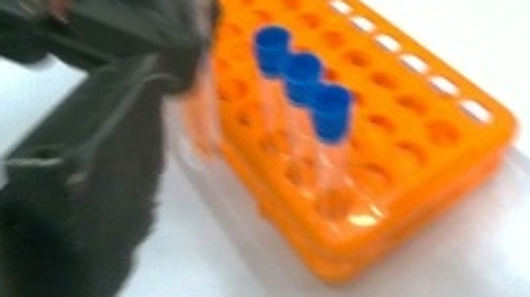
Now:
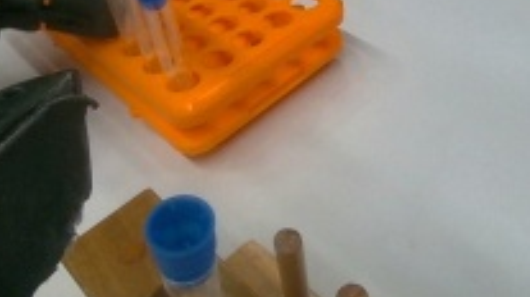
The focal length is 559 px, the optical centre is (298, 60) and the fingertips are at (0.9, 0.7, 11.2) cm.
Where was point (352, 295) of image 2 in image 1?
out of view
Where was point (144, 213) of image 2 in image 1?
out of view
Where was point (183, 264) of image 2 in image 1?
out of view
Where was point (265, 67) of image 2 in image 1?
[427, 197]
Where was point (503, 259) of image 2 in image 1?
out of view
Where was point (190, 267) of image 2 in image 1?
out of view
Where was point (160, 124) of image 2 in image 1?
[295, 237]
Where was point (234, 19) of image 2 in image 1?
[391, 120]
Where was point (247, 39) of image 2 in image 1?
[407, 154]
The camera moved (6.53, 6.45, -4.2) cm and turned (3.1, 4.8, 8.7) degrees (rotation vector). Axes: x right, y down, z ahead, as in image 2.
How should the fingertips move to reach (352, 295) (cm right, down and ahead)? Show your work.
Same point in image 1: out of view, so can't triangulate
Depth ~ 16.6 cm
Right of the camera = (x - centre x) * depth / focal length = (352 - 298) * 16.6 / 559 = 1.6 cm
Down from the camera = (y - centre y) * depth / focal length = (295 - 60) * 16.6 / 559 = 7.0 cm
From the fingertips = (right, down, depth) - fingertips = (1.6, 7.0, 16.6) - (0.9, 0.7, 11.2) = (0.7, 6.3, 5.4) cm
If I closed now, would that point be between the fingertips? no
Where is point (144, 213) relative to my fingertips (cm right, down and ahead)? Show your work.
Same point in image 1: out of view, so can't triangulate
Depth ~ 18.2 cm
Right of the camera = (x - centre x) * depth / focal length = (144 - 298) * 18.2 / 559 = -5.0 cm
Down from the camera = (y - centre y) * depth / focal length = (213 - 60) * 18.2 / 559 = 5.0 cm
From the fingertips = (right, down, depth) - fingertips = (-5.0, 5.0, 18.2) - (0.9, 0.7, 11.2) = (-5.9, 4.3, 7.0) cm
If I closed now, would that point be between the fingertips? no
